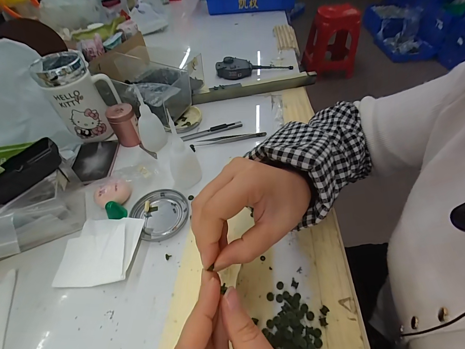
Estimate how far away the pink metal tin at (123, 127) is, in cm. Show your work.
Edges: (115, 104), (133, 146)
Physical size ≈ 8.1 cm
Apparent size = √((133 − 115)² + (146 − 104)²) = 46 px
Focal length ≈ 240 px
Depth = focal length × physical size ÷ apparent size = 240 × 8.1 ÷ 46 = 42.3 cm
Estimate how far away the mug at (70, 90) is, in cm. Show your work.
Edges: (51, 53), (109, 137)
Physical size ≈ 17.8 cm
Apparent size = √((109 − 51)² + (137 − 53)²) = 102 px
Depth = focal length × physical size ÷ apparent size = 240 × 17.8 ÷ 102 = 41.9 cm
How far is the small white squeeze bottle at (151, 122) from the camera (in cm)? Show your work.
Edges: (134, 84), (158, 151)
Physical size ≈ 11.7 cm
Apparent size = √((158 − 134)² + (151 − 84)²) = 71 px
Depth = focal length × physical size ÷ apparent size = 240 × 11.7 ÷ 71 = 39.5 cm
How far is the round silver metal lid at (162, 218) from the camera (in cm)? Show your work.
Edges: (128, 215), (188, 215)
Physical size ≈ 8.4 cm
Apparent size = 188 − 128 = 60 px
Depth = focal length × physical size ÷ apparent size = 240 × 8.4 ÷ 60 = 33.6 cm
